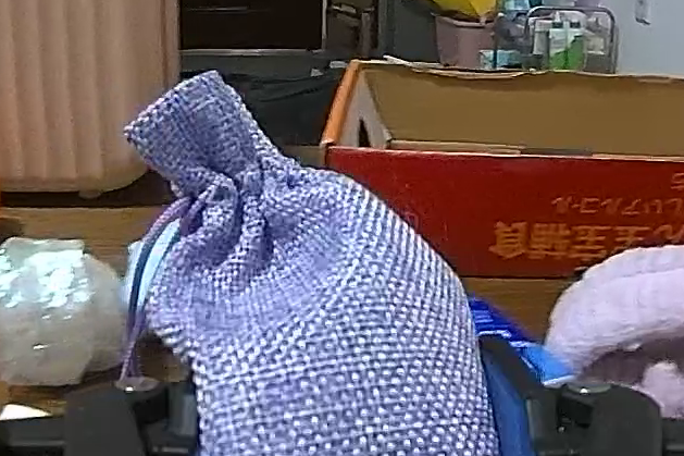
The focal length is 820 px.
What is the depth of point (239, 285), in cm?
13.1
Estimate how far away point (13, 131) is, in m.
0.485
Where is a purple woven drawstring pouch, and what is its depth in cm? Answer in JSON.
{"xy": [328, 349], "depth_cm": 11.4}
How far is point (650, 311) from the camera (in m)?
0.290
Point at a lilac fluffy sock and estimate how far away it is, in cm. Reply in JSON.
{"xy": [669, 334], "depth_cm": 28.7}
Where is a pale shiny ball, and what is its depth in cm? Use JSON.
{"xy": [50, 305], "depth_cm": 29.4}
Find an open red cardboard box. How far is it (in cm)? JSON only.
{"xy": [598, 196], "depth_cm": 40.9}
